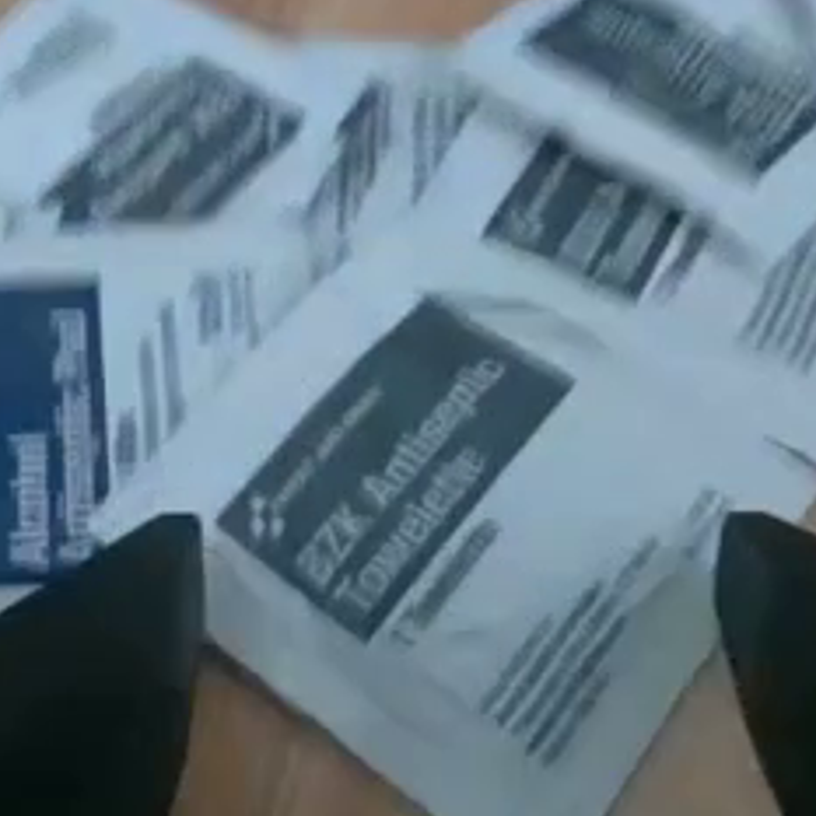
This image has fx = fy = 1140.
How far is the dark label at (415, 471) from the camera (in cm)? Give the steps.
Real size ≈ 2.0 cm
Opposite edges: (324, 397), (468, 514)
Size in the image = √((468 - 324)² + (514 - 397)²) = 186 px
Distance = focal length · real size / size in the image = 1140 · 2.0 / 186 = 12.3 cm
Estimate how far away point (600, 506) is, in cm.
11.9
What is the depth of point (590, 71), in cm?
15.2
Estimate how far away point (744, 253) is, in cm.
13.6
